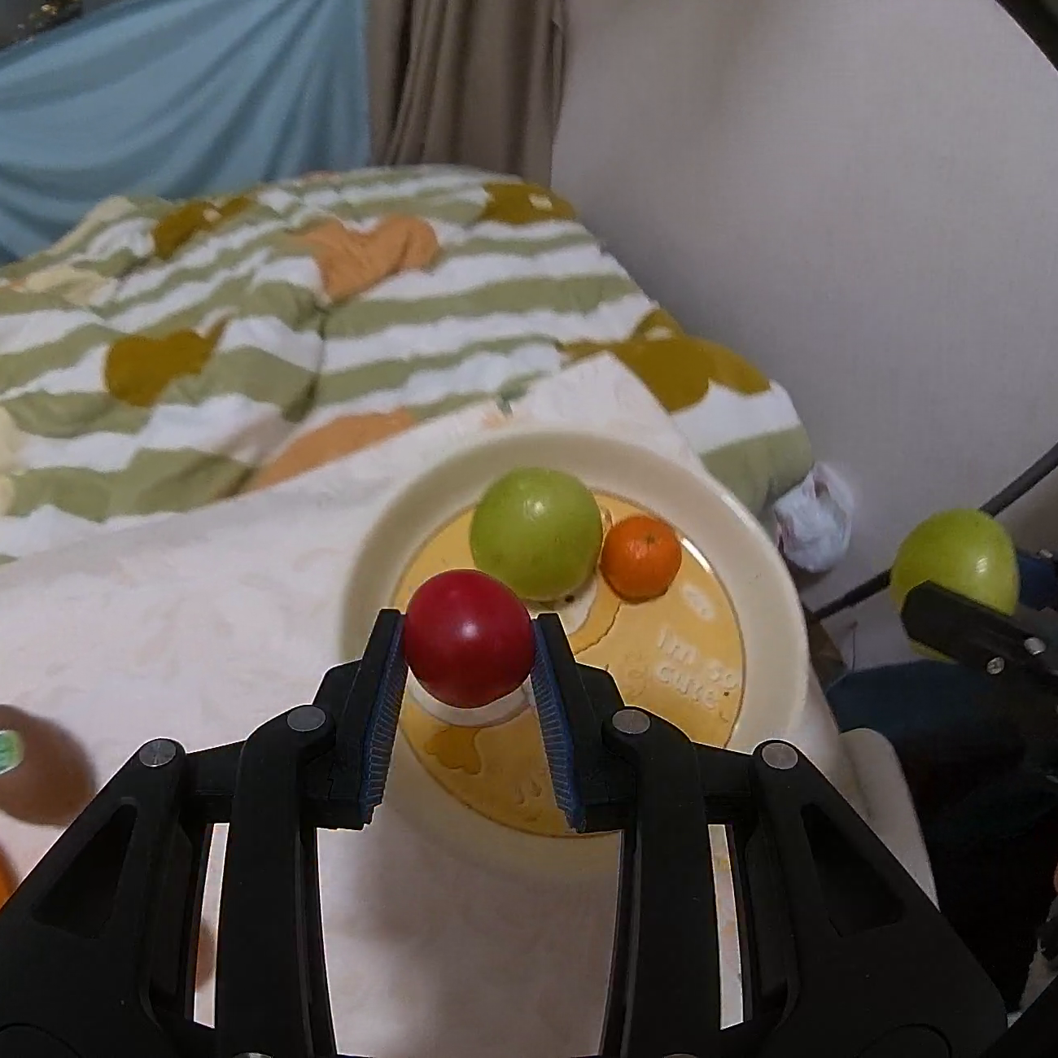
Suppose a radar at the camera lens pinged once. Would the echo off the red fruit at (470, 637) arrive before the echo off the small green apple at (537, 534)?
yes

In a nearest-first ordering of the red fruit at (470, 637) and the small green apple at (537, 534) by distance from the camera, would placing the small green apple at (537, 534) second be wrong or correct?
correct

